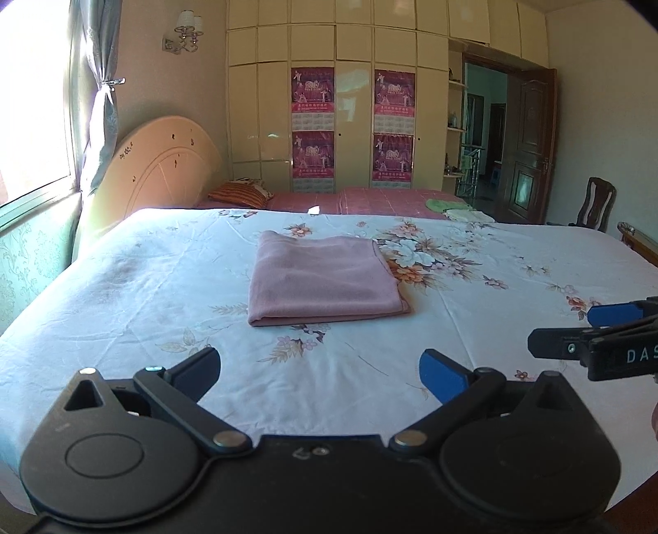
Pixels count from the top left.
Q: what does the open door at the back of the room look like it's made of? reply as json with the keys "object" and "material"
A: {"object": "open door", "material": "dark wood, with a small glass-like panel"}
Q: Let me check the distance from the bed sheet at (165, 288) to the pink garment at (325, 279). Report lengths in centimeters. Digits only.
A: 29.6
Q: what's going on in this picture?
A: a black gripper is held in front of a bed with a white floral sheet and a folded pink cloth on it, in a bedroom with cream cabinets along the back wall.
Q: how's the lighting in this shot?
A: it's daylight from the window on the left, which is blown out to white while the rest of the room is softly lit.
